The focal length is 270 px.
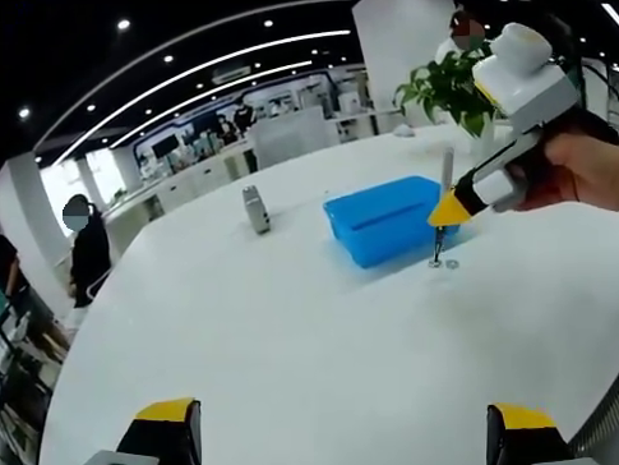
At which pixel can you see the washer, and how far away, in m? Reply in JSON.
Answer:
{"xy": [449, 263], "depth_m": 0.281}

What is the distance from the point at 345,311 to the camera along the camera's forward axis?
26.9 centimetres

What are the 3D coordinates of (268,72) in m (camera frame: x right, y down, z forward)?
(-0.870, -3.098, 4.503)

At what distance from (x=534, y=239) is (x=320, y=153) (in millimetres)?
866

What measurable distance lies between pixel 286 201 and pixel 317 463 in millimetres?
544

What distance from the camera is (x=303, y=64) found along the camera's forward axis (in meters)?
4.53

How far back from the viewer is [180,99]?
4.41m

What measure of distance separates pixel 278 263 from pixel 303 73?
5.34 m

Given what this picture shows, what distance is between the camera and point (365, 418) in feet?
0.53

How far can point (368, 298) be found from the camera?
0.28 metres

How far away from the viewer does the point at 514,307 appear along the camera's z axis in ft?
0.64

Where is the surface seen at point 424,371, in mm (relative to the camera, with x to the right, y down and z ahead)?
(90, 109, 180)

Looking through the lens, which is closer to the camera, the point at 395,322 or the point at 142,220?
the point at 395,322

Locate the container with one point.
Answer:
(389, 216)

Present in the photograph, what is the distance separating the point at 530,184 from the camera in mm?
164

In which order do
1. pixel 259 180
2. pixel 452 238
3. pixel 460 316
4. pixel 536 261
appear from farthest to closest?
1. pixel 259 180
2. pixel 452 238
3. pixel 536 261
4. pixel 460 316

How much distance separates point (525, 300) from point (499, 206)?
0.10 meters

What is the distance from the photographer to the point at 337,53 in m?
4.47

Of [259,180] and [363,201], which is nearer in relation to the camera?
[363,201]
